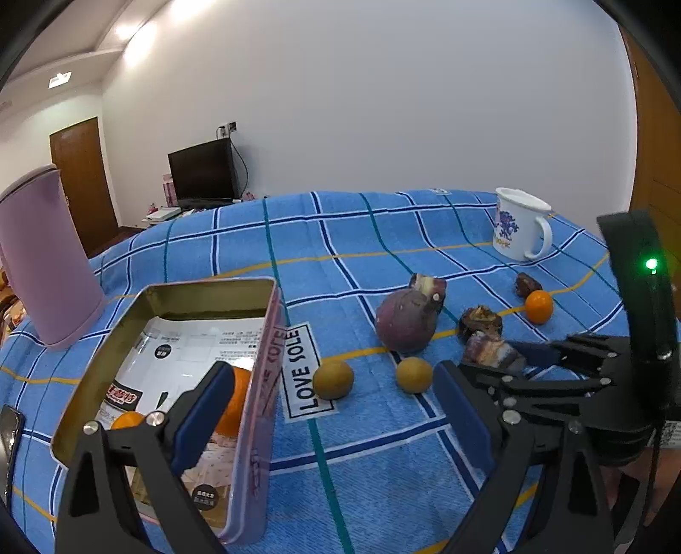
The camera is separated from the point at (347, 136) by 121.0 centimetres.
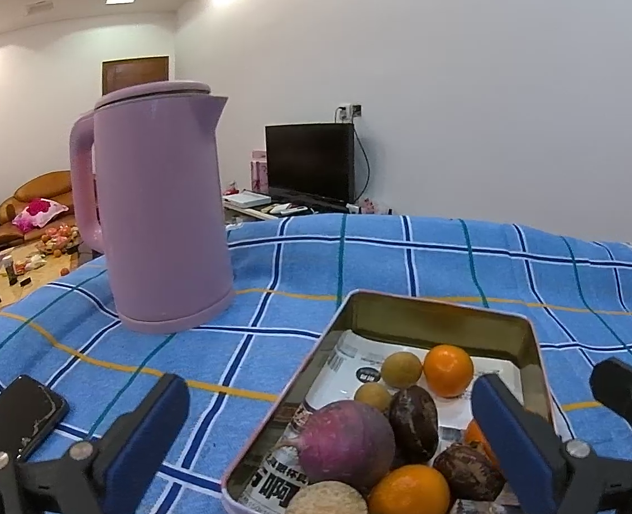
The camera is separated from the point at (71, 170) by 30.2 centimetres.
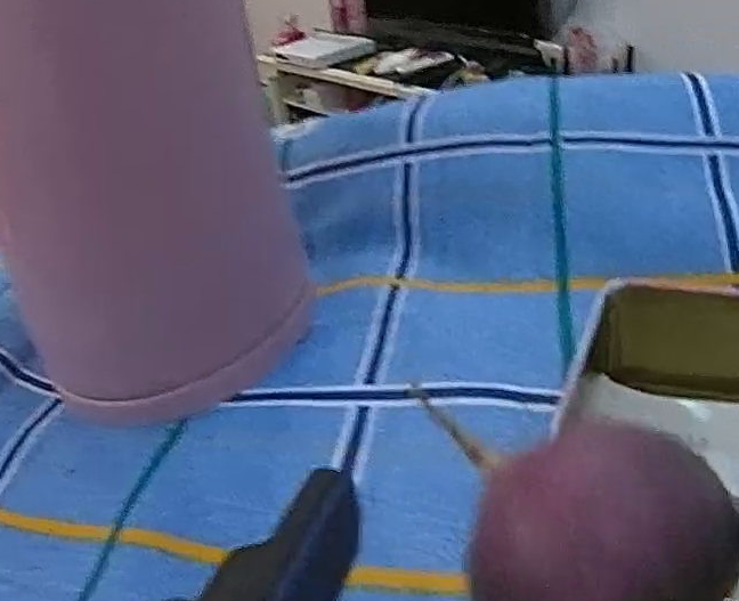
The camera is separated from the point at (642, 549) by 9.5 centimetres.
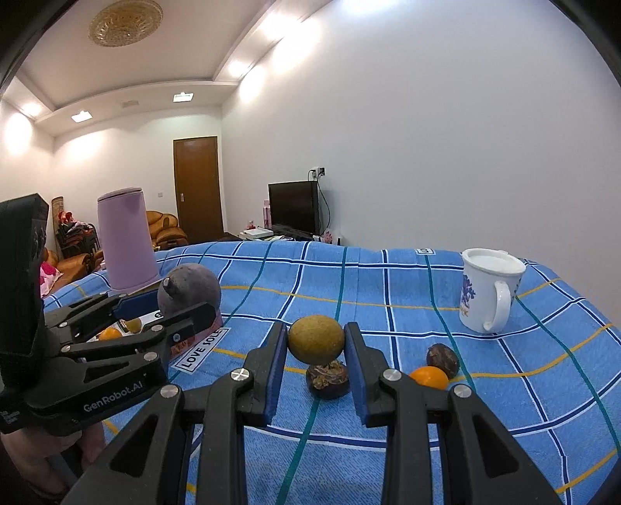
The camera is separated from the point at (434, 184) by 114.1 centimetres.
